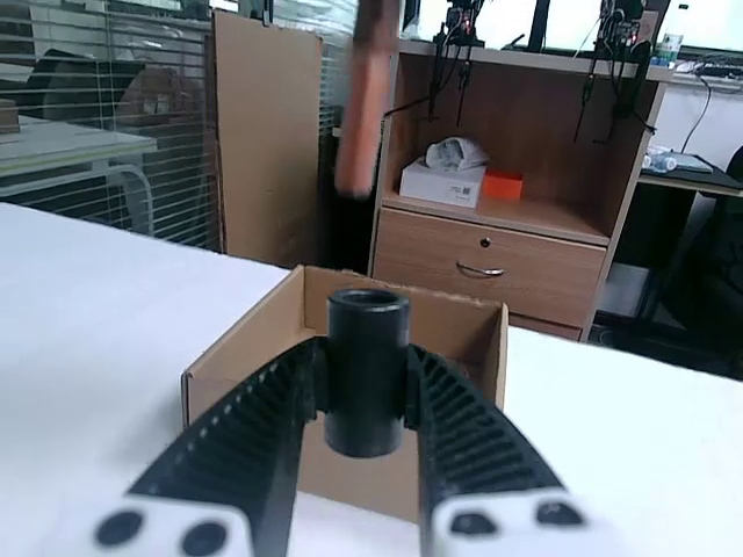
The black sleeve at (366,375) is approximately 18 mm in width.
The straight-line distance between the black sleeve at (366,375) and the cardboard box at (239,355) is 178 mm.
Ranking the black sleeve at (366,375) and the cardboard box at (239,355) by depth, the farther comes out as the cardboard box.
Along its longest axis, the black sleeve at (366,375) measures 39 mm.
